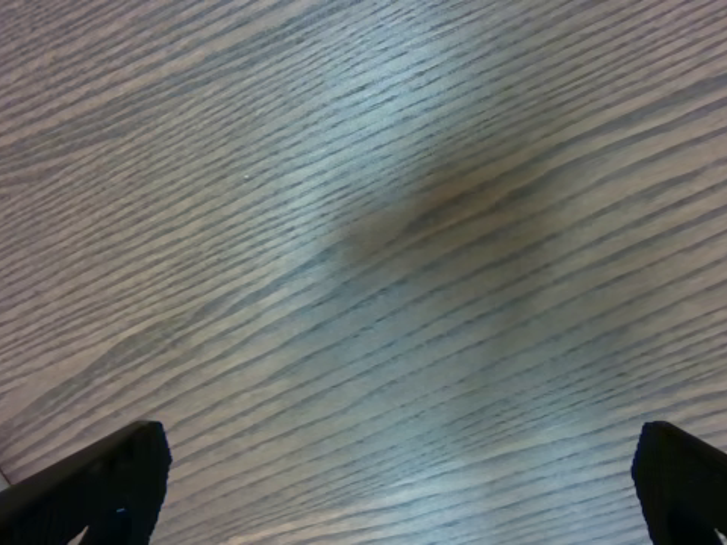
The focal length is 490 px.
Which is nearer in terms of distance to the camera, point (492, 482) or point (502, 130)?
point (502, 130)

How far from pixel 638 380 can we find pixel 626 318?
3.1 centimetres

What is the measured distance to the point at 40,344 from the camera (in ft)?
0.811

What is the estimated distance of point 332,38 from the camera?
193 millimetres

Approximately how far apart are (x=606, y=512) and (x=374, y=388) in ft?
0.421

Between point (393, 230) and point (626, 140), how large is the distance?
0.328ft

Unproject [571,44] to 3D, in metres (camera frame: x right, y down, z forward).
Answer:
(0.079, -0.087, 0.181)

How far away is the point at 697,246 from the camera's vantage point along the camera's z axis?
19.3 cm

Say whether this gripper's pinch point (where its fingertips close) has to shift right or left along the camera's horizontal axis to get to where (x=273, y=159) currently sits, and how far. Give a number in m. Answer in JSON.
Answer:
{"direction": "left", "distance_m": 0.043}

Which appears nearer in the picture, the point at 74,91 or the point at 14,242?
the point at 74,91

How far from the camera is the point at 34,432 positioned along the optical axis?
0.857 feet

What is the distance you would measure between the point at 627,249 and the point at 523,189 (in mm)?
51

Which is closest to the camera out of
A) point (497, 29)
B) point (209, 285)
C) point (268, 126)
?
point (497, 29)

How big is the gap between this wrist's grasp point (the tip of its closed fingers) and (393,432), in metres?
0.145

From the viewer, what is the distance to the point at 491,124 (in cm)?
19.3

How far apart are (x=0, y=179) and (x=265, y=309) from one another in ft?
0.430

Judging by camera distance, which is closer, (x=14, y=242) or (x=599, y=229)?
(x=599, y=229)

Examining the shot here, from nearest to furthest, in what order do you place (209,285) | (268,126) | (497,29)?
(497,29)
(268,126)
(209,285)

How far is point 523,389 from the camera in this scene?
0.719ft

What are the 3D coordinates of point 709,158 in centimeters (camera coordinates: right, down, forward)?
(13.7, -4.5, 18.4)

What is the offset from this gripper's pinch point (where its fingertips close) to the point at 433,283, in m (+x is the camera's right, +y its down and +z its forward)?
(0.025, -0.030, 0.118)

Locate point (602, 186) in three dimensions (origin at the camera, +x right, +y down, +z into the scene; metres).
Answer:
(0.097, -0.035, 0.192)

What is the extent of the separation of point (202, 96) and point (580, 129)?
0.505 ft

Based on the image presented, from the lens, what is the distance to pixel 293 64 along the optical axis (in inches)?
7.77

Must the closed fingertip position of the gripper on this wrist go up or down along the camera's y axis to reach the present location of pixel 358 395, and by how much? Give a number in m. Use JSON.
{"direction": "down", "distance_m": 0.023}

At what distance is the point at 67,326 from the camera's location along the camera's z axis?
0.795ft

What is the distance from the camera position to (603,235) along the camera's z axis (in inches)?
7.76
